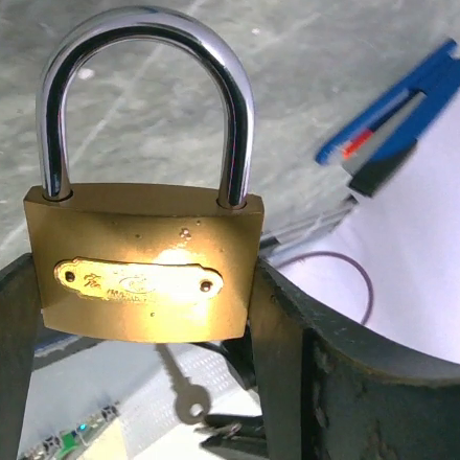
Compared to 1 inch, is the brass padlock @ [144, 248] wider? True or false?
True
